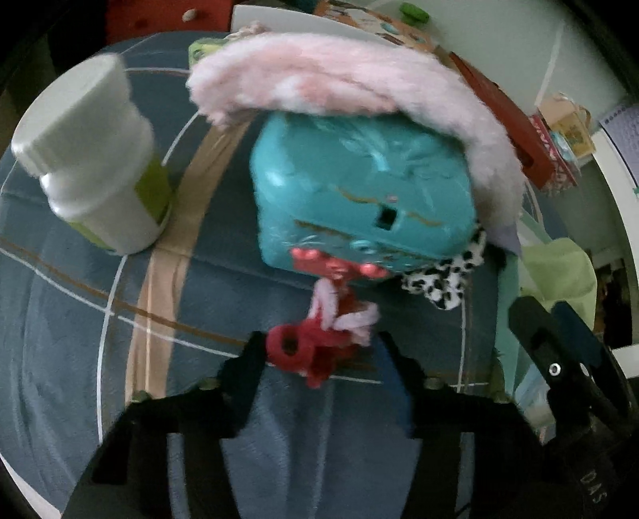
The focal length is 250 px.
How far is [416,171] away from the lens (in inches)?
2.67

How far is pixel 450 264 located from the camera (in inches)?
3.77

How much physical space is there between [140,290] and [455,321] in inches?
8.15

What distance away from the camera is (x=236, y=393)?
7.2 cm

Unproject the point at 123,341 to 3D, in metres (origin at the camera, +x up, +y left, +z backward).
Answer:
(-0.036, 0.105, -0.098)

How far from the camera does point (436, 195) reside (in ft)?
0.225

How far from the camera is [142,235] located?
0.335 feet

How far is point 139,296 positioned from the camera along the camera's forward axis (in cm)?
10.8

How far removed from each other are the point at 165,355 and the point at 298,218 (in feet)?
0.330

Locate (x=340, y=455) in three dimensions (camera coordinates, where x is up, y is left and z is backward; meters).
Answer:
(-0.105, -0.013, -0.115)

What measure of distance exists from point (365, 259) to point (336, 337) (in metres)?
0.039

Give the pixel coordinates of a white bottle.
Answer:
(92, 172)

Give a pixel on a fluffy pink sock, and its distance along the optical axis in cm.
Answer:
(352,76), 5.8 cm

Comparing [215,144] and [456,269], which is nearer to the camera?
[456,269]

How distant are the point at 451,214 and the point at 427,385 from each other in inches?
2.36

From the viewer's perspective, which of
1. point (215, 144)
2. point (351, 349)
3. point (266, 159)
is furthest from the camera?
point (215, 144)

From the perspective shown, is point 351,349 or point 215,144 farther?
point 215,144

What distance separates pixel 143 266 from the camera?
112mm

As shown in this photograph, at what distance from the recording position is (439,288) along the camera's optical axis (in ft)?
0.349

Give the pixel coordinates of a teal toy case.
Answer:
[360, 192]
